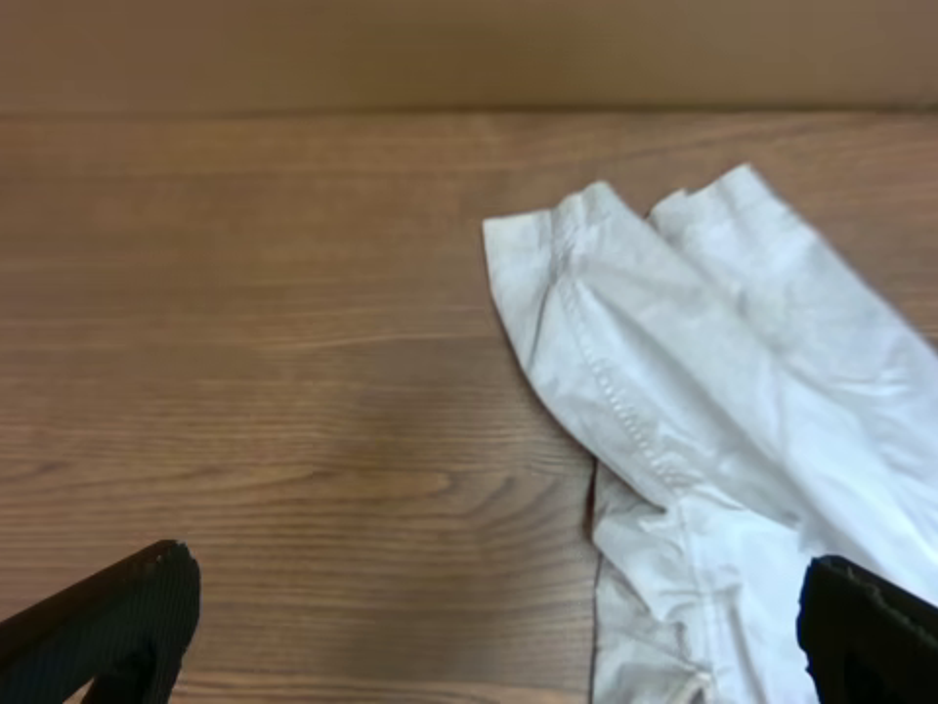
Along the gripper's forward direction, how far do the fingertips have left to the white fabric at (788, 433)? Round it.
10 in
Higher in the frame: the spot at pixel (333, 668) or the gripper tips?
the gripper tips
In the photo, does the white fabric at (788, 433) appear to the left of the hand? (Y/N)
N
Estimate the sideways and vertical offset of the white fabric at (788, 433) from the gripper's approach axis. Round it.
right: 7 in, down: 5 in
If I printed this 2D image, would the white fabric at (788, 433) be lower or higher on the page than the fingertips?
higher
